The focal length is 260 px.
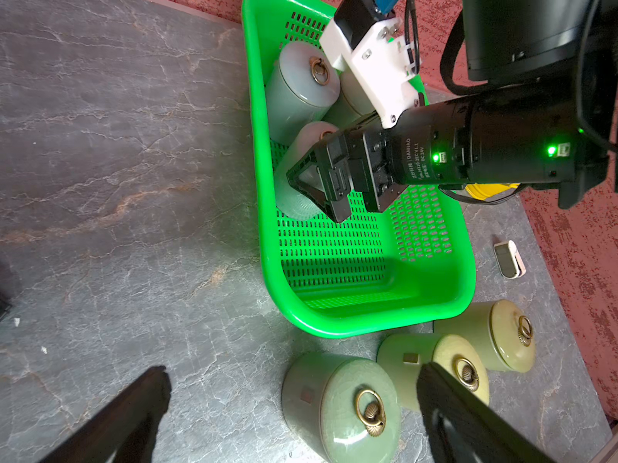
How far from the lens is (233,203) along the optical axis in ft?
0.994

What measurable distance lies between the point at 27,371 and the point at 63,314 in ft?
0.136

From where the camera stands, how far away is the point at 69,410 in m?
0.190

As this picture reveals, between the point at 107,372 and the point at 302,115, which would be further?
the point at 302,115

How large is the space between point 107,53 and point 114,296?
25.9 centimetres

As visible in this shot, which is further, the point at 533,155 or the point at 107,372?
the point at 107,372

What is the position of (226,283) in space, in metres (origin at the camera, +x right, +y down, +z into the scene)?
(-0.090, 0.052, 0.273)

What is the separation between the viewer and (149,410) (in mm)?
80

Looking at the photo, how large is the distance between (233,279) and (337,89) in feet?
0.779

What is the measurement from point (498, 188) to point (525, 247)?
22.01 inches

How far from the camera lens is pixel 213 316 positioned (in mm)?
259

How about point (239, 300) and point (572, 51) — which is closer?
point (572, 51)

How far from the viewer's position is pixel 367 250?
1.239 feet

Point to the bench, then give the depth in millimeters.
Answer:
(86, 161), 242 millimeters

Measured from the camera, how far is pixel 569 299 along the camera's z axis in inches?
25.10

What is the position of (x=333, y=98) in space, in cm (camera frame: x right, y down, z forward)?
(2.7, -14.4, 30.3)

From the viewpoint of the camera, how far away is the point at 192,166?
0.958ft

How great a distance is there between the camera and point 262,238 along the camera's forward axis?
0.666 feet
